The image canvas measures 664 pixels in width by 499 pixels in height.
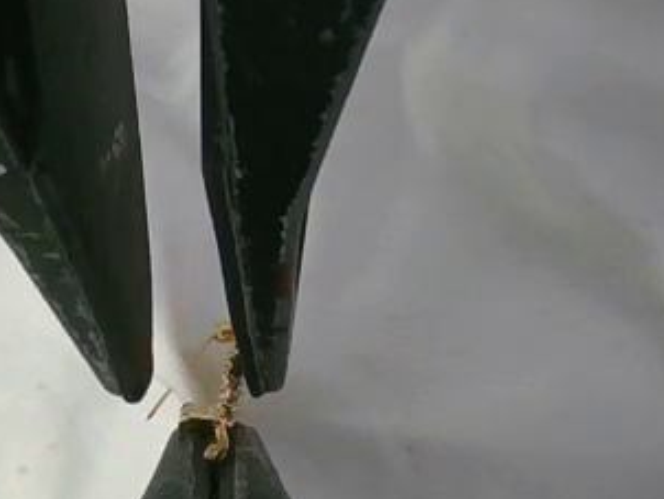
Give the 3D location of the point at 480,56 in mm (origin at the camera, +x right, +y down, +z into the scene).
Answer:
(35, -45, 215)

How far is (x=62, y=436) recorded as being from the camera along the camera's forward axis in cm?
19.9

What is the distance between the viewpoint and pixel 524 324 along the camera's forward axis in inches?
7.44

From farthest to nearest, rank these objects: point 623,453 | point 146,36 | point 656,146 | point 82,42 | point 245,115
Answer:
1. point 146,36
2. point 656,146
3. point 623,453
4. point 82,42
5. point 245,115

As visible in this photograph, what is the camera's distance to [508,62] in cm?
21.3

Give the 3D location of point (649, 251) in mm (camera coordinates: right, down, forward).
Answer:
(66, 1, 190)

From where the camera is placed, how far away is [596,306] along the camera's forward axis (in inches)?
7.39

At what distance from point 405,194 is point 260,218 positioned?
0.11 meters

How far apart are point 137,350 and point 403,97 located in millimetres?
111

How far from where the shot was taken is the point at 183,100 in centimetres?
22.9

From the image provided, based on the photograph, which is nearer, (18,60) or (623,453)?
(18,60)

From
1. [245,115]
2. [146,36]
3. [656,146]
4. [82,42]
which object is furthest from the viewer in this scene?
[146,36]

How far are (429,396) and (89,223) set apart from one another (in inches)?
4.00

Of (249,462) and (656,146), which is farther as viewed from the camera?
(656,146)

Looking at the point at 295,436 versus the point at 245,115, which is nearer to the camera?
the point at 245,115

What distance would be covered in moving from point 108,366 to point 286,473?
0.252 feet

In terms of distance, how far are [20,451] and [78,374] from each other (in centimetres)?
2.3

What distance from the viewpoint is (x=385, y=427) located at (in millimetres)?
185

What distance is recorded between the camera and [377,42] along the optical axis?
0.22 metres

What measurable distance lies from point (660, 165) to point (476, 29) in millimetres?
55

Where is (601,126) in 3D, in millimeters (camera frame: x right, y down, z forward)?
(59, -27, 202)

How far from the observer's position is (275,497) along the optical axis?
0.11 meters

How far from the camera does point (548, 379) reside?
0.603 feet
